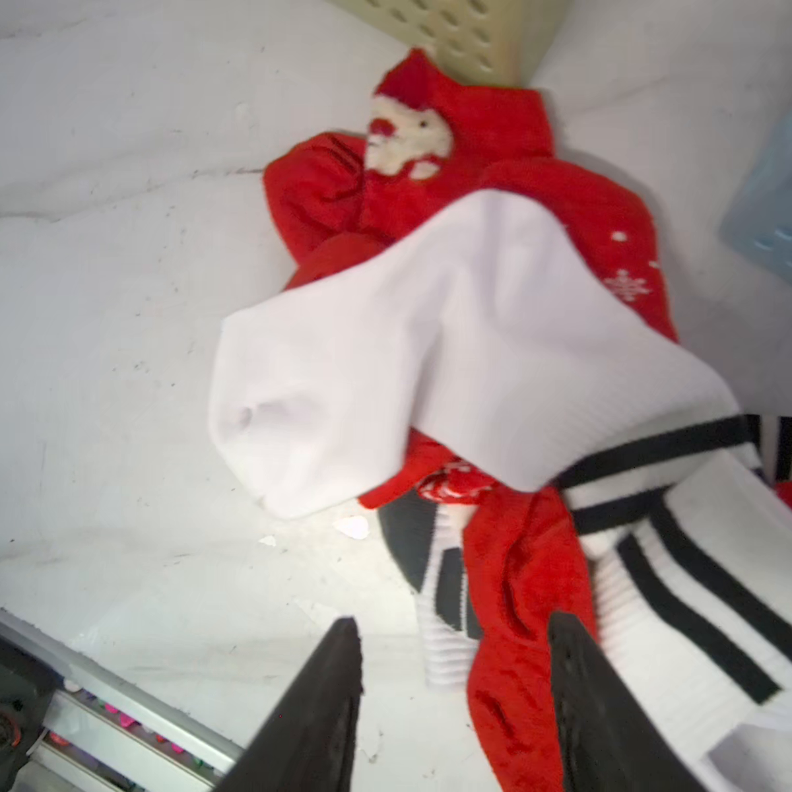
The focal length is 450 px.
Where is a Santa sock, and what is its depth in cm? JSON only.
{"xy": [407, 137], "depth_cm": 19.5}
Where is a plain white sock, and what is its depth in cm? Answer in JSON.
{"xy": [442, 344], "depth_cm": 16.2}
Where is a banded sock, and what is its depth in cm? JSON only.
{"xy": [715, 589], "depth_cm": 15.0}
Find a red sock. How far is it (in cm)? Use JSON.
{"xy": [511, 569], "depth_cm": 17.5}
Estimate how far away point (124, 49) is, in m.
0.239
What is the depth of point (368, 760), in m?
0.224
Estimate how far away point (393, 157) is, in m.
0.195
